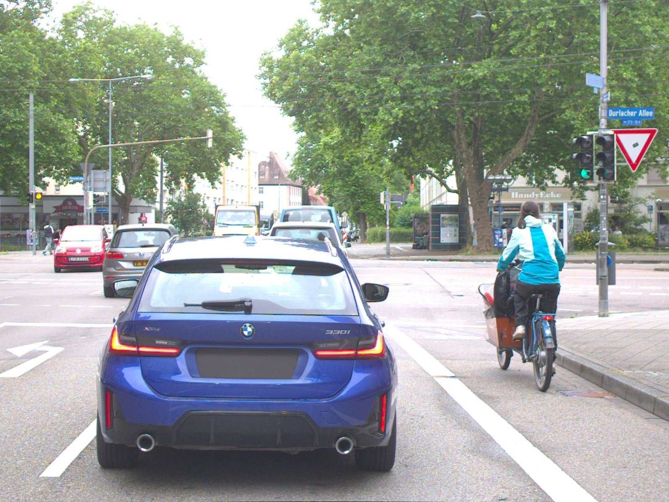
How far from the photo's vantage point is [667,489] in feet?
28.1

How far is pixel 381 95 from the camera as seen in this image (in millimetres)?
65575

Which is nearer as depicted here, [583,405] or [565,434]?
[565,434]

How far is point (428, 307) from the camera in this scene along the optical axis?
27.5 m

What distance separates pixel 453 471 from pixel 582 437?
7.07 feet

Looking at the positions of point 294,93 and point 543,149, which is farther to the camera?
point 543,149

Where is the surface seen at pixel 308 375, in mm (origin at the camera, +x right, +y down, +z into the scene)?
(-142, 673, 7839)

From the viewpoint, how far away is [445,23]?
2701 inches

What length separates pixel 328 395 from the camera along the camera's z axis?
25.6 feet

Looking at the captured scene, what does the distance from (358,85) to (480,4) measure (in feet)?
31.2

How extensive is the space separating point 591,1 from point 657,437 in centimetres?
5557

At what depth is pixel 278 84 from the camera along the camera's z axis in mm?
72310

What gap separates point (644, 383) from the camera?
535 inches

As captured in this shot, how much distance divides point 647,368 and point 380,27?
52810 millimetres

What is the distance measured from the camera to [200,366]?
25.5ft

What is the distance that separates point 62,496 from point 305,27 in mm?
65324

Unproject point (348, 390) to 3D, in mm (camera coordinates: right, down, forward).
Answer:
(78, 756, 7839)

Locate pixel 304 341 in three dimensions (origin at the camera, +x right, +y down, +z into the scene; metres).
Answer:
(-0.16, 0.49, 7.78)

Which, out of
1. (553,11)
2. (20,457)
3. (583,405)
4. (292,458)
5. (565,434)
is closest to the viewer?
(292,458)

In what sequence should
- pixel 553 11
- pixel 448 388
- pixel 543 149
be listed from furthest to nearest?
1. pixel 543 149
2. pixel 553 11
3. pixel 448 388

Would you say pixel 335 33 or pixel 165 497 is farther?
pixel 335 33

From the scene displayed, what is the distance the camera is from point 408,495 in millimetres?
8212

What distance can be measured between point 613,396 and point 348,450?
20.6ft
